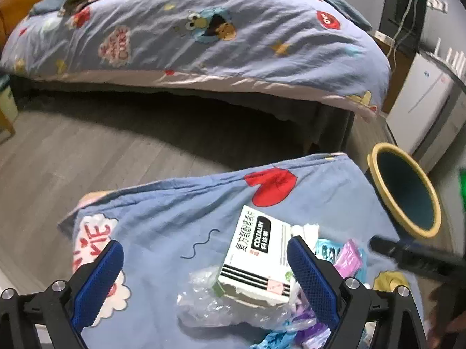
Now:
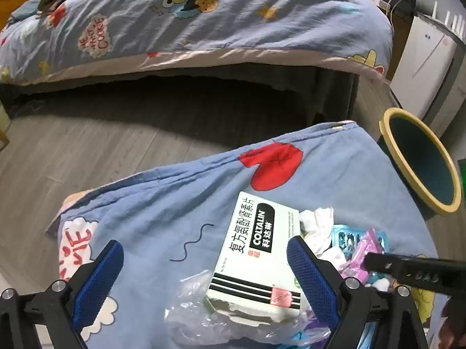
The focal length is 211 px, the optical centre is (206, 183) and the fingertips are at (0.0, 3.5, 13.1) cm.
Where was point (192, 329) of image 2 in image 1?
[201, 311]
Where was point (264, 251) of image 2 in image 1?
[262, 252]
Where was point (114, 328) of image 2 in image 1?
[126, 313]
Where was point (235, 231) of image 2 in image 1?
[240, 235]
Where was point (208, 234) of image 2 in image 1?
[215, 238]
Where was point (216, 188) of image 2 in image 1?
[223, 201]
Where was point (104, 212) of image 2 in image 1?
[125, 212]
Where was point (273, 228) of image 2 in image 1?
[269, 236]
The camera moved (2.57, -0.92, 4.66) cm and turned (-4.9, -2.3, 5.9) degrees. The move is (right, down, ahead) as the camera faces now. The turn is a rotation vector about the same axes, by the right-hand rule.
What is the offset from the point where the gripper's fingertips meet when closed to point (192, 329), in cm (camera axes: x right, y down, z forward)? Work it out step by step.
Same point in image 1: (201, 311)
Lens distortion: too large to triangulate
Estimated depth: about 14.1 cm
Right of the camera: about -1.1 cm
Down from the camera: about 12.0 cm
Offset = (right, down, depth) - fingertips = (-1.1, 12.0, 14.1) - (0.0, 3.5, 13.1) = (-1.1, 8.5, 1.0) cm
Between the fingers? no
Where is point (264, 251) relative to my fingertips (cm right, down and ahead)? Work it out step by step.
Same point in image 1: (262, 252)
Lens distortion: small
With the camera's turn undone = (262, 252) rotated by (4.9, 2.3, -5.9) degrees = (276, 227)
Shift in y = 227 - 251 = -24 px
Pixels from centre = 227 - 183 = 44 px
Depth = (focal length * move down - pixels from centre * move ahead) / shift = (211 * (-0.92) - 44 * 4.66) / (-24) = (-194.12 - 205.04) / (-24) = -399.16 / (-24) = 16.6 cm
Right of the camera: about 4.9 cm
Down from the camera: about 5.8 cm
Offset = (right, down, depth) - fingertips = (4.9, 5.8, 16.6) - (0.0, 3.5, 13.1) = (4.9, 2.3, 3.5) cm
Between the fingers? no
